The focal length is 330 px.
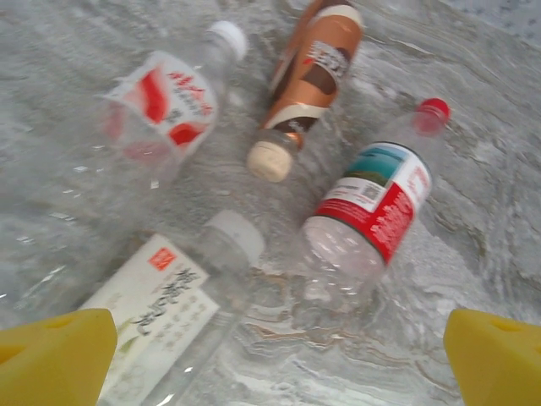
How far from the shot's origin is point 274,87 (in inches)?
10.46

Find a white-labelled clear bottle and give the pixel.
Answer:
[161,313]

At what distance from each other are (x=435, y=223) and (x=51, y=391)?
1.081ft

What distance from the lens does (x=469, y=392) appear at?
0.271 feet

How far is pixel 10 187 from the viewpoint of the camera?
0.201m

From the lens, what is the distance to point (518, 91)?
1.523 ft

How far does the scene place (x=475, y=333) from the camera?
8.0cm

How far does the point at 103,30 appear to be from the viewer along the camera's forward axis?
25.6 centimetres

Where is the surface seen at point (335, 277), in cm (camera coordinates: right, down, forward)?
(3.8, 4.6, 20.7)

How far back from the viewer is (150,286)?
0.170m

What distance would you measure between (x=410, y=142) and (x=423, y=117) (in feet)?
0.203

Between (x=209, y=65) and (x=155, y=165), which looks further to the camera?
(x=209, y=65)

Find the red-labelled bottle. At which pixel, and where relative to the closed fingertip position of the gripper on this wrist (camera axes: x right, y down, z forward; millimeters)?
(372, 211), offset (65, -29, 131)

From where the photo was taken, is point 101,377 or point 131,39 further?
point 131,39

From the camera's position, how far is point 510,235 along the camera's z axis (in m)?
0.363

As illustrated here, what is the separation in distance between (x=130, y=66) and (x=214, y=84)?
0.309 feet

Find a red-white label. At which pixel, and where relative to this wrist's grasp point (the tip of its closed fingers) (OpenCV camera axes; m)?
(165,97), offset (-0.063, -0.095, 0.094)

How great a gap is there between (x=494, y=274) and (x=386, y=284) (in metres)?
0.138

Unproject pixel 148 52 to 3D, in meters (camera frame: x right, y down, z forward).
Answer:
(-0.102, -0.121, 0.265)

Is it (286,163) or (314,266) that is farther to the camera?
(286,163)
